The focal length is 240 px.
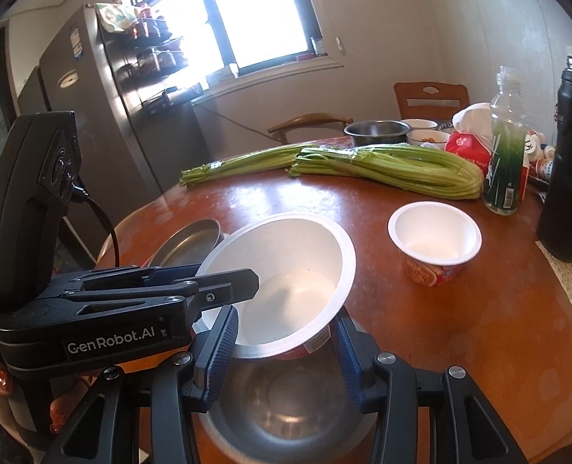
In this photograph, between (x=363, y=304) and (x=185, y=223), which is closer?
(x=363, y=304)

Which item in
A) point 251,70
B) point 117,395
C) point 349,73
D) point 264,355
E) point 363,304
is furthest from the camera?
point 251,70

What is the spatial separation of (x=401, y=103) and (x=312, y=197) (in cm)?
93.3

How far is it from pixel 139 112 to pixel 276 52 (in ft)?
2.81

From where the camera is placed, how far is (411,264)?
22.6 centimetres

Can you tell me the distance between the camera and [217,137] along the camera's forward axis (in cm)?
143.1

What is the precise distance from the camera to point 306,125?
51.37 inches

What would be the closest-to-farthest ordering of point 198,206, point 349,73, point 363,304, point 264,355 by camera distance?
point 264,355 < point 363,304 < point 198,206 < point 349,73

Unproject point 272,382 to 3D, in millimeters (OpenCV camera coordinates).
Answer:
(-13, 136, 190)

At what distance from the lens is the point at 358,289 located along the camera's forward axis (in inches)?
10.13

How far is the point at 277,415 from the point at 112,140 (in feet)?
3.64

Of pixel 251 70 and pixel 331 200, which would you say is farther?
pixel 251 70

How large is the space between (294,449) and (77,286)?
0.19 metres

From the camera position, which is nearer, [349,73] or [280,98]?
[349,73]

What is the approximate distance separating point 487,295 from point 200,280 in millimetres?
280

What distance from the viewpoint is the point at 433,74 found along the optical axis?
1001mm

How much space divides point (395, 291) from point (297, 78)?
1.32 meters

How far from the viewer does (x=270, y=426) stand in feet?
0.51

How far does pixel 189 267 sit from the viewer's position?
16.4 centimetres

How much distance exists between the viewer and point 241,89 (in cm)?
124.1

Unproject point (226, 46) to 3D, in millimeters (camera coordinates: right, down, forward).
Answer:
(-359, -1146, 1142)

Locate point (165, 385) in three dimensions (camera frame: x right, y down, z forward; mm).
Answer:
(-38, 48, 58)

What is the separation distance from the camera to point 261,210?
45.5cm
